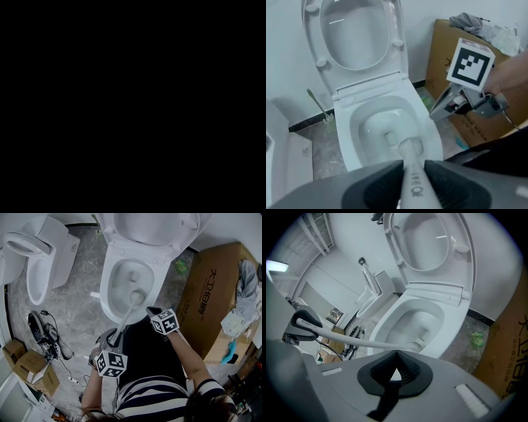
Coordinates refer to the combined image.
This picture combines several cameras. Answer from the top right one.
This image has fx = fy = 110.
### Tell me the distance from the viewpoint to the bowl near 384,129. A rough figure will do.
615 mm

### Camera distance of the handle near 413,185? A rough figure will do.
77 mm

### Please report the distance between the lens and point 411,80. A rough figure will do.
1002 mm

### What's the depth of point 484,78 in this frame? A rough figure will do.
133 mm

